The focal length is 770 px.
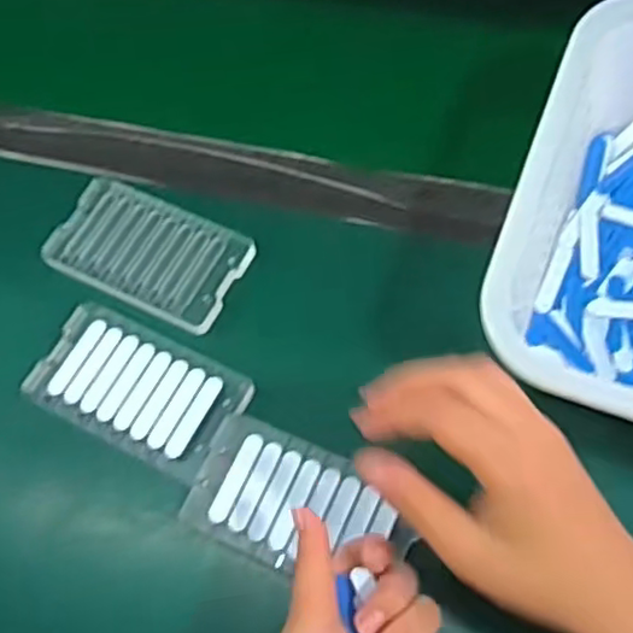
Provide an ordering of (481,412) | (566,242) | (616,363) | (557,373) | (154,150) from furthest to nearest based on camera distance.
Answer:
(154,150), (566,242), (616,363), (557,373), (481,412)

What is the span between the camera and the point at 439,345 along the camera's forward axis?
46.7 centimetres

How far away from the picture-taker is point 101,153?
55.0cm

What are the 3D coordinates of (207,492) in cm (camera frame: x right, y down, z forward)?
(-6.0, 9.7, 42.6)

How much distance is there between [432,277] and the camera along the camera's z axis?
0.484 m

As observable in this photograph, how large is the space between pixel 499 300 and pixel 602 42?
19.2 cm

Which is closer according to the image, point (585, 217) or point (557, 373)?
point (557, 373)

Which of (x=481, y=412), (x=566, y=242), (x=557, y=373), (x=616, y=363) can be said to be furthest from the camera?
(x=566, y=242)

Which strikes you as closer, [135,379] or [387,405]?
[387,405]

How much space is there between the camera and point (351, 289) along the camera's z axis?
48.6 cm

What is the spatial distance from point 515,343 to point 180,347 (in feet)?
0.649

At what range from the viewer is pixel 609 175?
1.644ft

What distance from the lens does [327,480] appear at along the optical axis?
1.380 ft

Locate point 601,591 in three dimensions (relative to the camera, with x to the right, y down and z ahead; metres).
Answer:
(0.112, 0.108, 0.302)

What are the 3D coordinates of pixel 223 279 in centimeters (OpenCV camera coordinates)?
(-5.8, -2.3, 48.4)

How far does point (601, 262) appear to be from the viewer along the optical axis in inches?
18.48

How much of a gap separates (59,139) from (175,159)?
0.091 metres

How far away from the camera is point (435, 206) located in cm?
51.0

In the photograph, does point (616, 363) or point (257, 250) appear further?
point (257, 250)

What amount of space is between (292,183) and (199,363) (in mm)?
142

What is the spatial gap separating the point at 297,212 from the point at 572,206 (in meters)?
0.177

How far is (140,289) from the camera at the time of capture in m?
0.482

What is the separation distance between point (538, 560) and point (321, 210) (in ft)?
0.916
